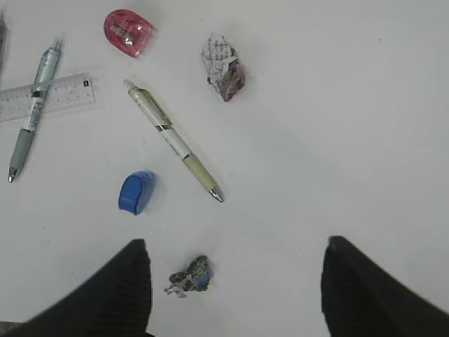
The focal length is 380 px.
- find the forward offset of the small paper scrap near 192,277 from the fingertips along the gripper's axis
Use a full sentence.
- For the fingertips to be even with the small paper scrap near 192,277, the arm must advance 17.2 cm.
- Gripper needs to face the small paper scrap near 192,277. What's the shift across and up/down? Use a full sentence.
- Lining the jaws up with the small paper scrap near 192,277 requires a translation of 3.5 cm left and 15.7 cm down.
